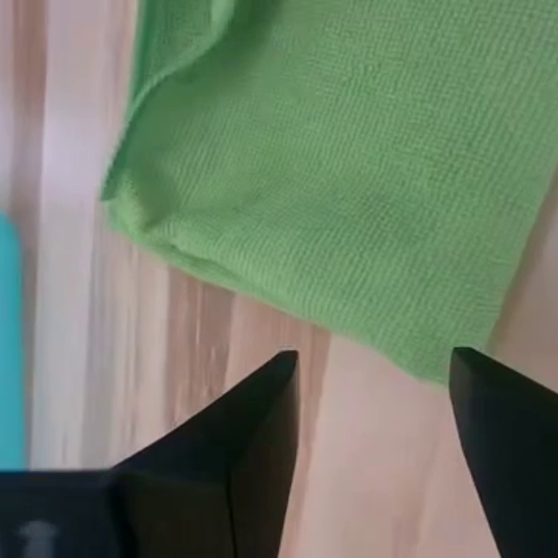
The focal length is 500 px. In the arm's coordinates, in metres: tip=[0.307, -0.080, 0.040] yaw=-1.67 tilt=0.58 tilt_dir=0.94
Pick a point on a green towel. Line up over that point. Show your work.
Green towel: at (346, 130)
Where the gripper would land: (432, 340)
Gap right in the image ≈ -0.028 m
Gap up in the image ≈ 0.063 m
Image right, in the arm's axes = (cos(yaw), sin(yaw)) = (cos(-1.67), sin(-1.67)) = (-0.099, -0.995)
Image up, in the arm's axes = (-sin(yaw), cos(yaw)) = (0.995, -0.099)
Move = gap right · image right + gap up · image up = -0.028 · (-0.099, -0.995) + 0.063 · (0.995, -0.099) = (0.065, 0.022) m
Target = tip + move = (0.307, -0.080) + (0.065, 0.022) = (0.372, -0.058) m
Length of the move = √(0.065² + 0.022²) = 0.069 m
Lined up to begin with (within 0.02 m)? 0.069 ≥ 0.02, so no
